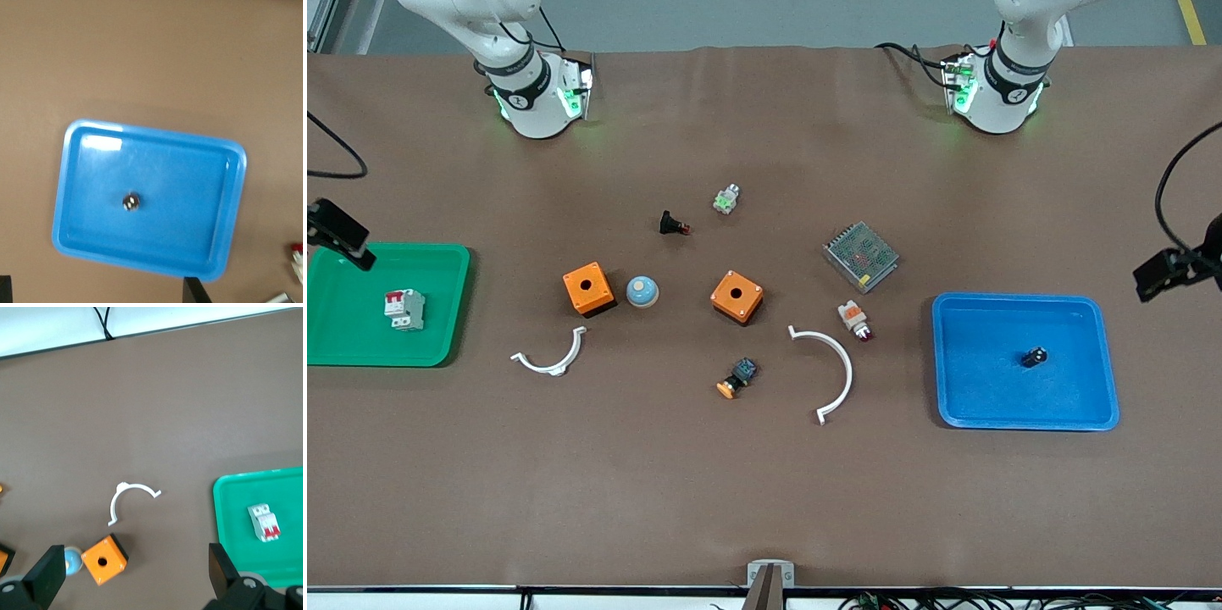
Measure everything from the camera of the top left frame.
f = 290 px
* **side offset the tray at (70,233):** left: 8.1cm
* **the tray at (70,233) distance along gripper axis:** 41.9cm
